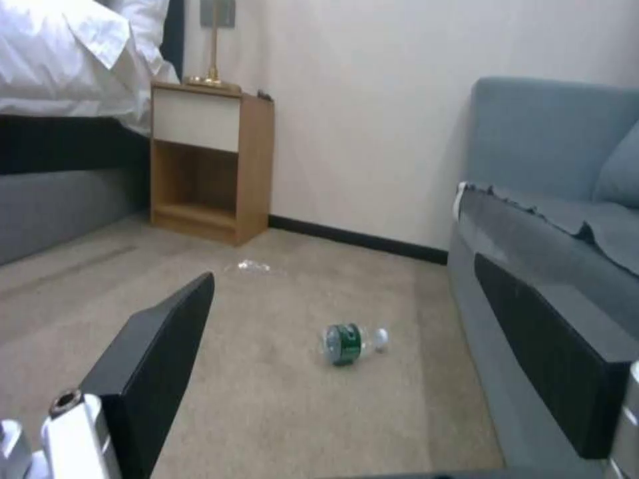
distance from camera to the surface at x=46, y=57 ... 90 cm.
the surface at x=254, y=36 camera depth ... 148 cm.
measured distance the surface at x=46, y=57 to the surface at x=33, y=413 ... 76 cm.
